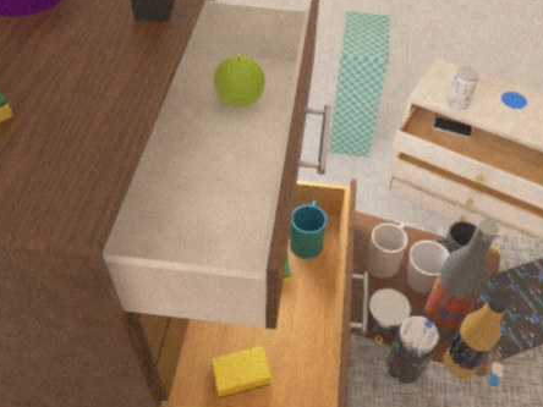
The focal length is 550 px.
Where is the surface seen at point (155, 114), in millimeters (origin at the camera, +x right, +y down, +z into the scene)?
(-131, -102, 634)

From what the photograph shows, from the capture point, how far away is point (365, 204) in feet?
7.773

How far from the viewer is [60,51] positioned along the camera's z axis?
2.305 ft

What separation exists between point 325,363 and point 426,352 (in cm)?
19.0

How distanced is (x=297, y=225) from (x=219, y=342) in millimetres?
287

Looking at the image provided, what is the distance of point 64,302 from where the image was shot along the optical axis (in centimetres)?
58.3

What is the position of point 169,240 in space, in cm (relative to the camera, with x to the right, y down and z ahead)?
(-12.3, 4.4, 67.7)

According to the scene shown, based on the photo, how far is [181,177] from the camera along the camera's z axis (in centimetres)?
74.2

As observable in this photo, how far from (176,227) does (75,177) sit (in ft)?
0.514

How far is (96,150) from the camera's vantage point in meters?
0.592

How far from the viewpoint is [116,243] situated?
2.206 ft

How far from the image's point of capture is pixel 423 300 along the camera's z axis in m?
1.091

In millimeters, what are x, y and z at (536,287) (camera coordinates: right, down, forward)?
(533, 170, 1095)

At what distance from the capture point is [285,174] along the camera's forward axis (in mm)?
591

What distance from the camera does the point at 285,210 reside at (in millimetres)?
559
